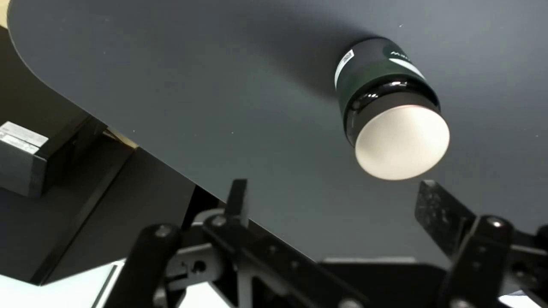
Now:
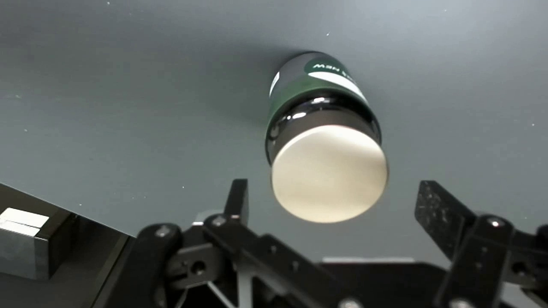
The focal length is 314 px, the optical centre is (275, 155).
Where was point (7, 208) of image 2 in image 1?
[7, 122]
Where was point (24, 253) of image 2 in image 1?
[20, 168]
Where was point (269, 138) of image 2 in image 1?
[350, 109]
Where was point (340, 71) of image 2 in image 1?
[409, 61]
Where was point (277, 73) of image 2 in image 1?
[350, 51]
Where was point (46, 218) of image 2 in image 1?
[46, 139]
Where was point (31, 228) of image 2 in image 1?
[31, 146]
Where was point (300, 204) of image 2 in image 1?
[370, 164]
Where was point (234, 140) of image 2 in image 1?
[289, 101]
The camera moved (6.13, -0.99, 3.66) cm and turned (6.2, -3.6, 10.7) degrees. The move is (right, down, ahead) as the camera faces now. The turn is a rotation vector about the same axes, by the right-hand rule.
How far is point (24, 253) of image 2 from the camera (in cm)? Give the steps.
Match in image 1: (20, 168)
Lens distortion: small
Corrected for the turn = (20, 168) rotated by (-6.2, 3.6, -10.7) degrees = (57, 245)
Disparity in x = 57 − 24 = 33 px
Pixels from centre = 57 − 275 = -218 px
Depth = (focal length × move right − pixels from centre × move ahead) ÷ disparity = (314 × 6.13 − (-218) × 3.66) ÷ 33 = (1924.82 − (-797.88)) ÷ 33 = 2722.7 ÷ 33 = 82.5 cm
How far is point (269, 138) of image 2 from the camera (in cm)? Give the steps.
Match in image 1: (350, 109)
Lens distortion: small
Corrected for the turn = (350, 109) rotated by (-6.2, 3.6, -10.7) degrees = (363, 128)
Disparity in x = 363 − 269 = 94 px
Pixels from centre = 363 − 275 = 88 px
Depth = (focal length × move right − pixels from centre × move ahead) ÷ disparity = (314 × 6.13 − 88 × 3.66) ÷ 94 = (1924.82 − 322.08) ÷ 94 = 1602.74 ÷ 94 = 17.1 cm
